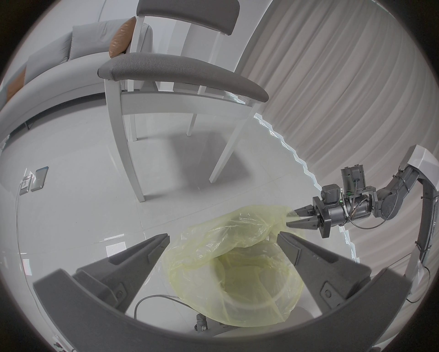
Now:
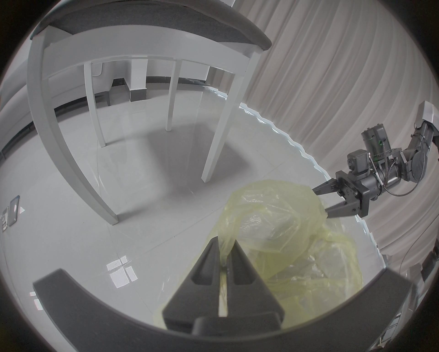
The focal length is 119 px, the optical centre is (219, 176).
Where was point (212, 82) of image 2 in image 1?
[233, 89]
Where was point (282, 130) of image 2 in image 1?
[290, 145]
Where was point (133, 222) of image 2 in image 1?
[155, 202]
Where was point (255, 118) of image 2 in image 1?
[267, 130]
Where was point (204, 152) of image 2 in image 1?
[215, 158]
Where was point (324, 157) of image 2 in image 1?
[326, 176]
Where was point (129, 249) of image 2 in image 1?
[149, 220]
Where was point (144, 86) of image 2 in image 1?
[171, 90]
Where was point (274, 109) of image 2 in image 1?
[286, 125]
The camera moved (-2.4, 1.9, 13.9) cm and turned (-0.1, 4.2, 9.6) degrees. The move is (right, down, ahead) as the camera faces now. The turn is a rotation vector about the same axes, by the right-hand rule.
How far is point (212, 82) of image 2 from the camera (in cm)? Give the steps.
In image 1: (233, 89)
Lens distortion: too large to triangulate
Depth by eye ~ 159.0 cm
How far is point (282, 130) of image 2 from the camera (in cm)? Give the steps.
In image 1: (290, 145)
Lens distortion: too large to triangulate
Depth by eye ~ 117.0 cm
